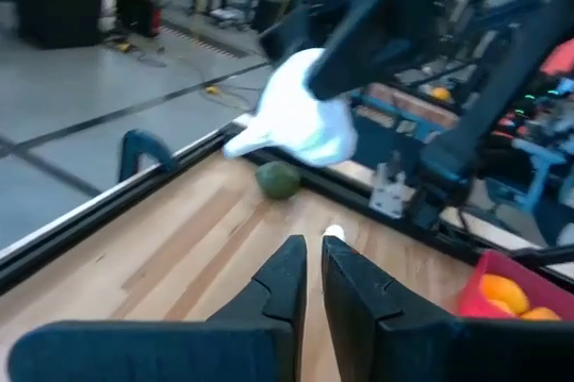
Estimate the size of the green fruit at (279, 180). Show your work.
True span: about 6.5 cm
Edges: (257, 180), (299, 180)
Apparent span = 299 - 257 = 42 px
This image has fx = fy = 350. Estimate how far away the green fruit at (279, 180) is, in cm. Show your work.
Depth = focal length * true span / apparent span = 350 * 6.5 / 42 = 54.2 cm
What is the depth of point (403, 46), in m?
0.18
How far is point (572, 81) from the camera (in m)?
1.20
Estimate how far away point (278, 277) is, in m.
0.07
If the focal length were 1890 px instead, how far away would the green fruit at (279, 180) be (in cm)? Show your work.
Depth = focal length * true span / apparent span = 1890 * 6.5 / 42 = 292.5 cm
